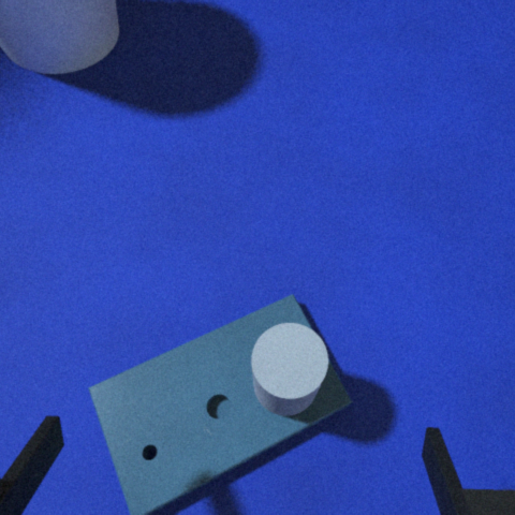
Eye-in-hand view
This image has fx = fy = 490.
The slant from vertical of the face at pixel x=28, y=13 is 8°.
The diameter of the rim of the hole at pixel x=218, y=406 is 1 cm.
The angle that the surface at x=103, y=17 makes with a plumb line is 8°.
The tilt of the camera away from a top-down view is 27°.
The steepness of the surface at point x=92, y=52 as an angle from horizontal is 82°.
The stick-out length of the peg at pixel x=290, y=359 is 3 cm.
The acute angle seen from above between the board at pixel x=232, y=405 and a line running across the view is 25°.
